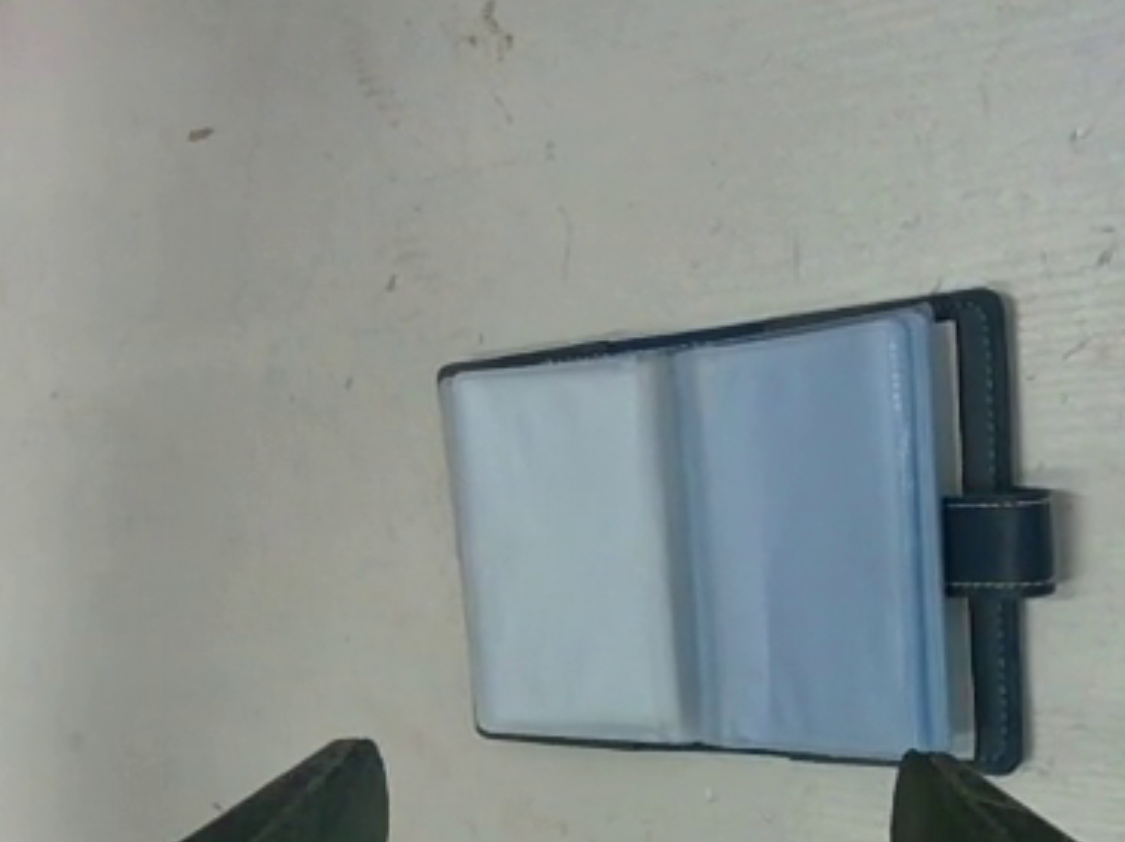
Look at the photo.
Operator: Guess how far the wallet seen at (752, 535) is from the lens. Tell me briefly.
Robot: Close to 12.1 inches.
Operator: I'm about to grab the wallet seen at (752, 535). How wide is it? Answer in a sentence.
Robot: I'd estimate 3.9 inches.
